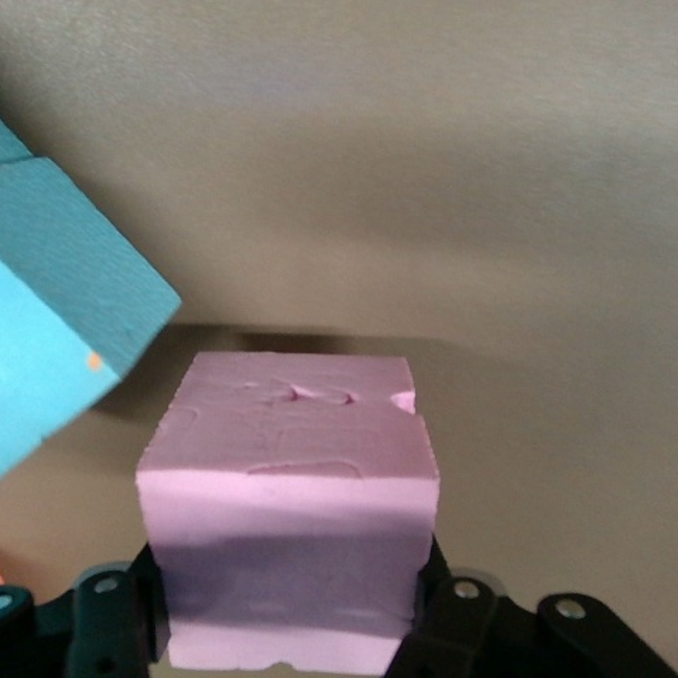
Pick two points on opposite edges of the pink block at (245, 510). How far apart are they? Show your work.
Real size ≈ 6.2 cm
Endpoints: (143, 508), (434, 516)
Size in the image = √((434 - 143)² + (516 - 508)²) = 291 px
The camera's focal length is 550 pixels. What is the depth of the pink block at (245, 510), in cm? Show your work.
Depth = focal length · real size / size in the image = 550 · 6.2 / 291 = 11.7 cm
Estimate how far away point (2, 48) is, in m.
0.15
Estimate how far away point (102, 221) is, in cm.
16.9
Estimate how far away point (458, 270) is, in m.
0.18
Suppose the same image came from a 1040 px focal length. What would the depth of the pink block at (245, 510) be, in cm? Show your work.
Depth = focal length · real size / size in the image = 1040 · 6.2 / 291 = 22.2 cm
